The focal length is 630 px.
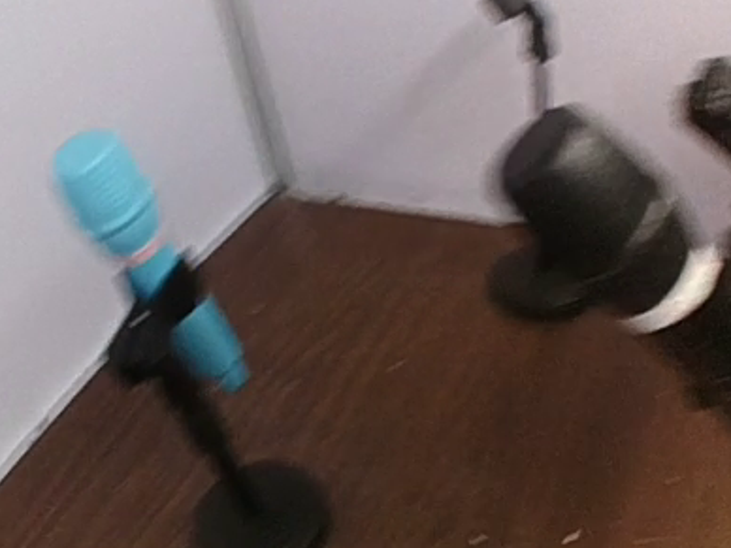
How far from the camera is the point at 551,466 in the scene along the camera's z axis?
0.47 meters

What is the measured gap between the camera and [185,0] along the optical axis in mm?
731

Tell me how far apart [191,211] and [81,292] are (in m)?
0.19

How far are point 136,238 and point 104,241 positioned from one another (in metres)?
0.02

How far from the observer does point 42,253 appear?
61.8cm

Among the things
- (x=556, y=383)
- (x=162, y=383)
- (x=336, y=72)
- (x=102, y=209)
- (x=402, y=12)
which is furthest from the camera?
(x=336, y=72)

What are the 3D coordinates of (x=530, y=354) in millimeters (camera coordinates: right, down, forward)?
(151, 73, 564)

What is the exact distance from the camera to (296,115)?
879mm

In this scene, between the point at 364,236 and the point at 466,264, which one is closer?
the point at 466,264

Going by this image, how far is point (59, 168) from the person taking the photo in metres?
0.28

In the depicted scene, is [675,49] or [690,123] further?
[675,49]

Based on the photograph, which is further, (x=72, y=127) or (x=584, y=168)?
(x=72, y=127)

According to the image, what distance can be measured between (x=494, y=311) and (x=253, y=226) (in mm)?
363

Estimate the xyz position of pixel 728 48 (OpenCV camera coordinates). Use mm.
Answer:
(360, -233, 540)

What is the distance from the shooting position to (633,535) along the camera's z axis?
15.87 inches

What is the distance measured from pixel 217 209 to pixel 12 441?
15.95 inches

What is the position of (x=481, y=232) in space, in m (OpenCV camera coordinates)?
(0.134, -0.049, 0.727)

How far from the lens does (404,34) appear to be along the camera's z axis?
72.4 centimetres

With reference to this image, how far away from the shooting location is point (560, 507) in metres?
0.44

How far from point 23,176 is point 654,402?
0.64 meters

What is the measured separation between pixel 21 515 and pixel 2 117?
0.39m

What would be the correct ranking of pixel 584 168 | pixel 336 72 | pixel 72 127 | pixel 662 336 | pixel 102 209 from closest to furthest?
1. pixel 584 168
2. pixel 662 336
3. pixel 102 209
4. pixel 72 127
5. pixel 336 72

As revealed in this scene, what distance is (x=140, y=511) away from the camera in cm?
50.0
